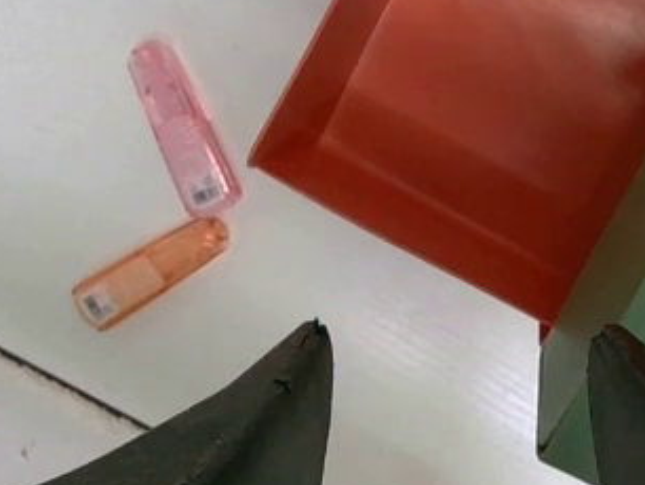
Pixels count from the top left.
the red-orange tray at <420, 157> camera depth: 31.3 cm
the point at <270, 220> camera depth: 41.6 cm
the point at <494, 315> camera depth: 40.1 cm
